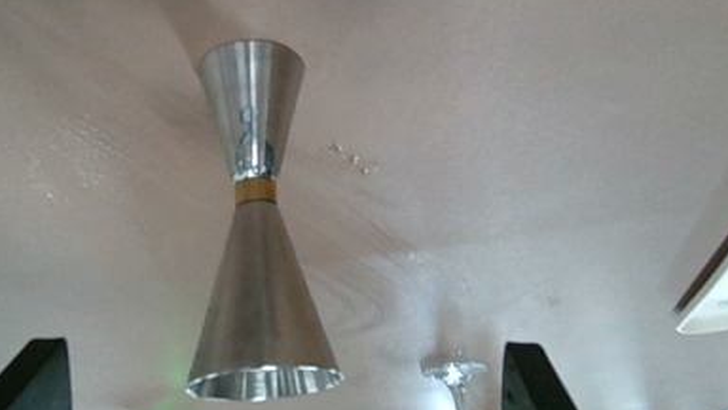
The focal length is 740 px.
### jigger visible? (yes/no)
yes

